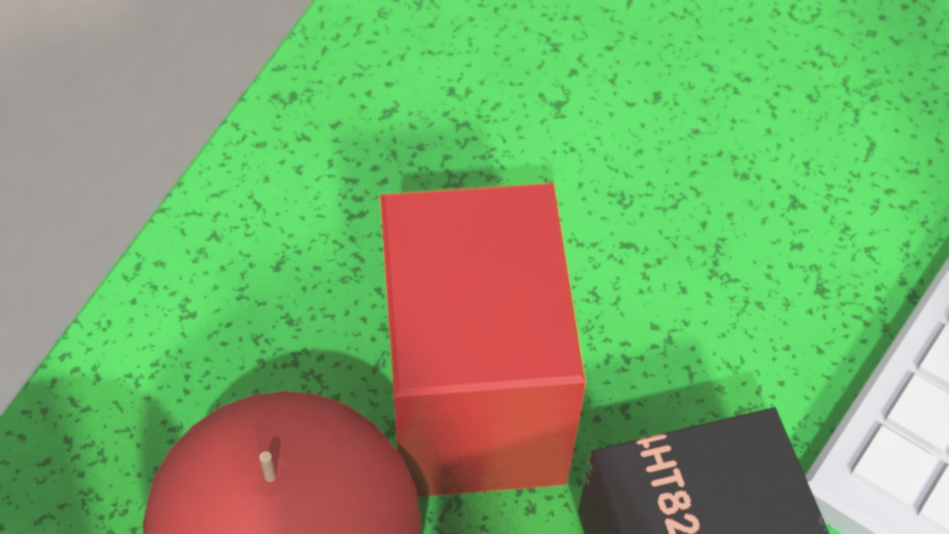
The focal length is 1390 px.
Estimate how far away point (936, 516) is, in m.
0.352
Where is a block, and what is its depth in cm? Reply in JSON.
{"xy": [481, 338], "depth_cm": 32.6}
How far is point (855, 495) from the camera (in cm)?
35.7
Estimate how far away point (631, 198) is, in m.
0.424
